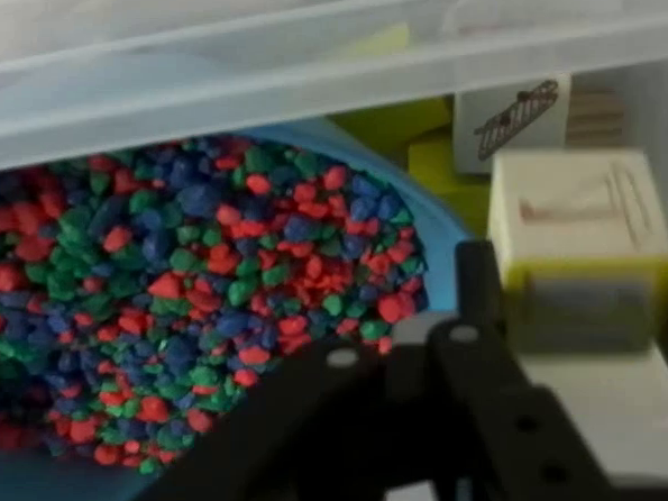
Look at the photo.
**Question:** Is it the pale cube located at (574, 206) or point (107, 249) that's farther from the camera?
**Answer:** point (107, 249)

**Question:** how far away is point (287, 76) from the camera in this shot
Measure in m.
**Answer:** ~0.125 metres

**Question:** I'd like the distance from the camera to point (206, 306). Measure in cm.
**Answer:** ~21.8 centimetres

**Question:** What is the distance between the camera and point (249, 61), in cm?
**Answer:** ~23.8 centimetres

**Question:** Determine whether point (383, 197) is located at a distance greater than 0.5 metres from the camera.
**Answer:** no

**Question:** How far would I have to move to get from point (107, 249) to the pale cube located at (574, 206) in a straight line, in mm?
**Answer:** ~111 millimetres

